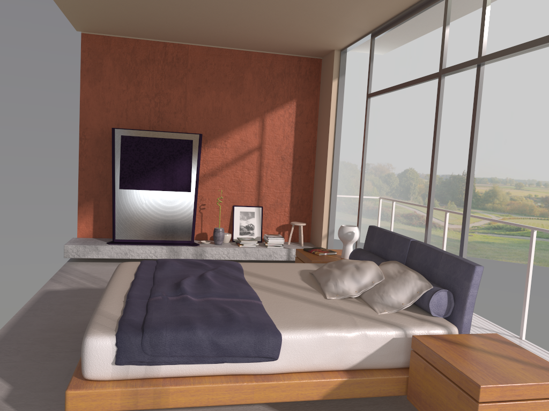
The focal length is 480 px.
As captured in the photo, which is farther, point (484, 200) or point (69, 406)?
point (484, 200)

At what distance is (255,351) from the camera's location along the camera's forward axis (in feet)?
8.56

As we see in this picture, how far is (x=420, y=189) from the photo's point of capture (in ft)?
74.7

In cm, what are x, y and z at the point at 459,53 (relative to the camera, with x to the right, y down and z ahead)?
(841, -695, 2166)

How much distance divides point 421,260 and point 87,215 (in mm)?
4997

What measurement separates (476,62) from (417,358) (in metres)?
2.38

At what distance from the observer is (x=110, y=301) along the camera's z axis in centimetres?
305

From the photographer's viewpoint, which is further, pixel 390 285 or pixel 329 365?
pixel 390 285

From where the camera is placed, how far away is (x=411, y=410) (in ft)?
9.87

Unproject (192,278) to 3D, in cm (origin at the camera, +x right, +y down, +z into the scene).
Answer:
(-61, 55, 355)

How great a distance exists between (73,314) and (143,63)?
387 centimetres

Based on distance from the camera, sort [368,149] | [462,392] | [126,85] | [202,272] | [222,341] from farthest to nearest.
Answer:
[368,149] > [126,85] > [202,272] > [222,341] > [462,392]

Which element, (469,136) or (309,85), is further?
(469,136)

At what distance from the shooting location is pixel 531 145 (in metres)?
20.5

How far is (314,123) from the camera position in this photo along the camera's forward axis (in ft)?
24.3

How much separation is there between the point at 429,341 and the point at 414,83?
9.66 ft

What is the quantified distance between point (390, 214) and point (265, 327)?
21.6 meters

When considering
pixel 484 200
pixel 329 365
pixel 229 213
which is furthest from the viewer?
pixel 484 200

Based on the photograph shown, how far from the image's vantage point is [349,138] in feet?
79.5

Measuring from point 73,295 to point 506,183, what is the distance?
20380 millimetres

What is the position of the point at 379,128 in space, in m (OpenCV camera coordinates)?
(5.18, -3.80, 23.51)

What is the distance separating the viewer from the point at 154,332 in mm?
2529

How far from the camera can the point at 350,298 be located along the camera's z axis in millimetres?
3431
